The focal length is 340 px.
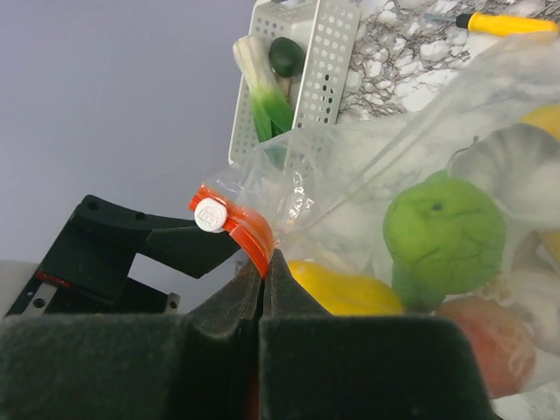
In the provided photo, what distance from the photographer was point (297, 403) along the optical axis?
0.029m

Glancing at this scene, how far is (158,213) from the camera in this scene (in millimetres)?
695

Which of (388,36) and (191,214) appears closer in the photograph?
(388,36)

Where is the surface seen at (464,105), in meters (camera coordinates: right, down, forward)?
(0.193, -0.113, 0.362)

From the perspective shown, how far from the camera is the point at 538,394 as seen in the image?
302mm

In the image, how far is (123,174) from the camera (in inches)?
25.58

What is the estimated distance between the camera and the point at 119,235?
23.9cm

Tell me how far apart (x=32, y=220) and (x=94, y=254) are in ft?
1.542

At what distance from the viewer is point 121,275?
236 millimetres

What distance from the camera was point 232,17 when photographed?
0.698 meters

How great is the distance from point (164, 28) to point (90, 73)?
159 mm

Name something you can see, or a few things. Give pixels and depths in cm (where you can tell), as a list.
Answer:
- white slider (211,213): 12.4 cm
- zipper (249,232): 11.9 cm
- green apple (442,236)
- orange-pink fruit (486,337)

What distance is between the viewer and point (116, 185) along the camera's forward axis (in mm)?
647

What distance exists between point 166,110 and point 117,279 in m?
0.512

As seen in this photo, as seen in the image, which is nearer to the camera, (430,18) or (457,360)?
(457,360)

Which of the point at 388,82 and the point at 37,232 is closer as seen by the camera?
the point at 388,82

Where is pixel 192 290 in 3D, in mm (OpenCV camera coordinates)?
(-202, 179, 776)

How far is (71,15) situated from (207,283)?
568mm
